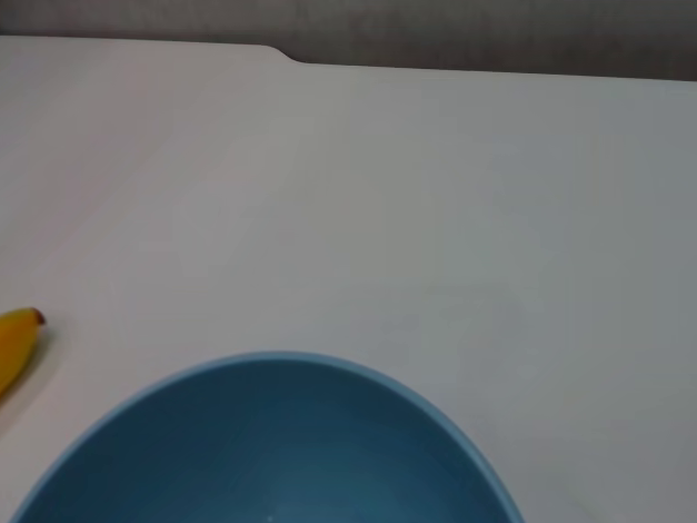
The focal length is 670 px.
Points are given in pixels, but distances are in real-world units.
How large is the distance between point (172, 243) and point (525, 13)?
0.30 meters

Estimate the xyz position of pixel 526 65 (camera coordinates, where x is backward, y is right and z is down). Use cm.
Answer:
(-52.8, 13.9, -15.4)

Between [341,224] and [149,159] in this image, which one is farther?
[149,159]

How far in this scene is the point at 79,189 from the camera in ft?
1.69

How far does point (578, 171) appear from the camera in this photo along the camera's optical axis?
0.41 metres

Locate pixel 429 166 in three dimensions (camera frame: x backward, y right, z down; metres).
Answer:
(-0.445, 0.054, -0.063)

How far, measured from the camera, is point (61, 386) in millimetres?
372

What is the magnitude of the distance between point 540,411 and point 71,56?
605mm

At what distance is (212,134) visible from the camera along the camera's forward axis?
532 millimetres

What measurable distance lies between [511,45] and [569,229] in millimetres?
206

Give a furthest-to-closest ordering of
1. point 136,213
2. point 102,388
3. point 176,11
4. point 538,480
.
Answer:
point 176,11 → point 136,213 → point 102,388 → point 538,480

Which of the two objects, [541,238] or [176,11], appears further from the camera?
[176,11]

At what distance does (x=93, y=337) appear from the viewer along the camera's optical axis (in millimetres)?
394

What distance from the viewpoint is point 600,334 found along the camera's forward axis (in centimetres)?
32.3

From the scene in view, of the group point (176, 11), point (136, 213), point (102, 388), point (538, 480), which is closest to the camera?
point (538, 480)

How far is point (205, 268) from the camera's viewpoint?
16.45 inches

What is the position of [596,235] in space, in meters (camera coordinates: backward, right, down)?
(-0.370, 0.136, -0.014)

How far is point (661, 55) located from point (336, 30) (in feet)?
0.84

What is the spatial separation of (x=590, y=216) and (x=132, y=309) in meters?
0.27

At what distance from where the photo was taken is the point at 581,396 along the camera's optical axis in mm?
301

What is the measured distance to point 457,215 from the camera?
405mm

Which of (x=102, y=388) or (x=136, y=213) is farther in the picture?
(x=136, y=213)

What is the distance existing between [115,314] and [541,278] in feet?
0.81
